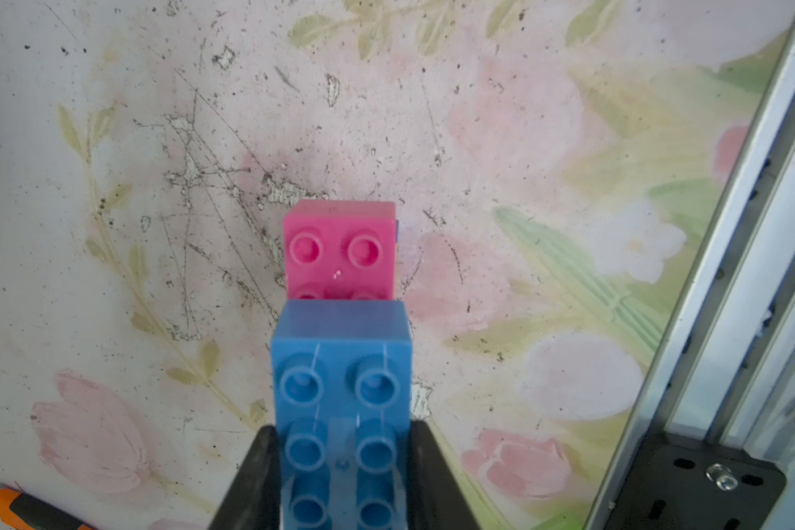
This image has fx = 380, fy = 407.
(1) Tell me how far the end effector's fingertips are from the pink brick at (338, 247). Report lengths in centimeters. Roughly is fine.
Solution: 5 centimetres
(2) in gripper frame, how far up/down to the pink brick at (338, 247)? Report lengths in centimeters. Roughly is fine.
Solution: 4 centimetres up
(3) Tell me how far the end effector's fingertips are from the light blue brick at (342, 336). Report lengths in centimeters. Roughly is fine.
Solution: 3 centimetres
